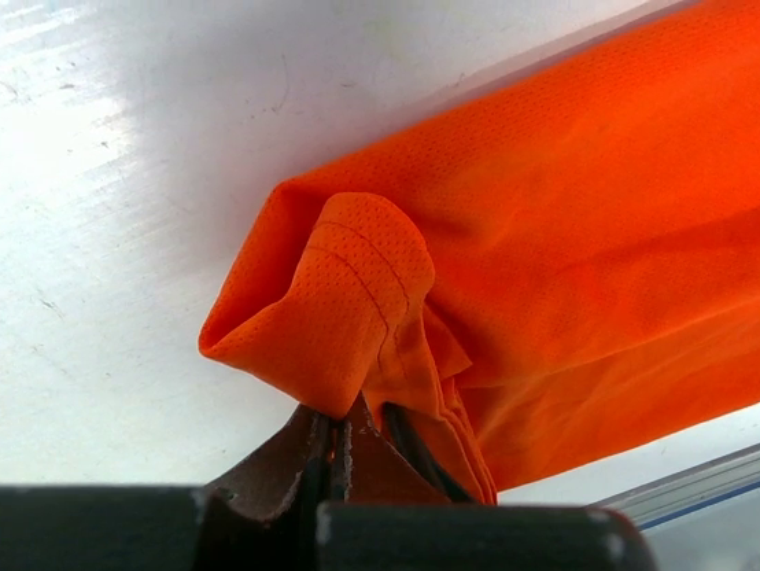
Do I correct left or right to get aligned with the fabric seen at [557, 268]?
Answer: right
What is the remaining forward travel for the fingers to reach the fabric? (in centimeters) A rough figure will do. Say it as you would aloud.
Answer: four centimetres
